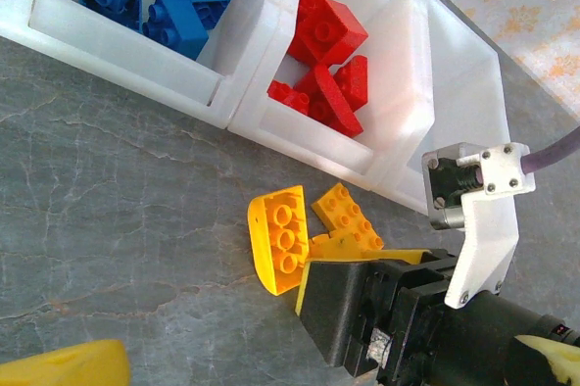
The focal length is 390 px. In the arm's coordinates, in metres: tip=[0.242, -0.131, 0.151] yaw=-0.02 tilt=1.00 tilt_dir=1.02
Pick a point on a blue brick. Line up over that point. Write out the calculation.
Blue brick: at (174, 25)
Spot straight below the gripper: (149, 360)
Gap right in the picture ≈ -0.022 m (measured parallel to the ground, though from here the point appears right of the landing spot)
Gap up in the picture ≈ 0.185 m
Picture right, in the arm's axes = (cos(yaw), sin(yaw)) = (cos(-0.02), sin(-0.02)) = (1.000, -0.020)
Picture up, in the arm's axes = (-sin(yaw), cos(yaw)) = (0.020, 1.000)
Move = gap right × picture right + gap up × picture up = -0.022 × (1.000, -0.020) + 0.185 × (0.020, 1.000) = (-0.018, 0.185) m
New position = tip + move = (0.242, -0.131) + (-0.018, 0.185) = (0.224, 0.054) m
Length of the move = √((-0.018)² + 0.185²) = 0.186 m
Lined up already (within 0.02 m)? 0.186 ≥ 0.02, so no
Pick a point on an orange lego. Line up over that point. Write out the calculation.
Orange lego: at (277, 221)
Spot straight below the gripper: (149, 360)
Gap right in the picture ≈ 0.057 m
Gap up in the picture ≈ 0.080 m
Picture right, in the arm's axes = (cos(yaw), sin(yaw)) = (cos(-0.02), sin(-0.02)) = (1.000, -0.020)
Picture up, in the arm's axes = (-sin(yaw), cos(yaw)) = (0.020, 1.000)
Move = gap right × picture right + gap up × picture up = 0.057 × (1.000, -0.020) + 0.080 × (0.020, 1.000) = (0.059, 0.079) m
New position = tip + move = (0.242, -0.131) + (0.059, 0.079) = (0.301, -0.052) m
Length of the move = √(0.059² + 0.079²) = 0.099 m
Lined up already (within 0.02 m)? 0.099 ≥ 0.02, so no
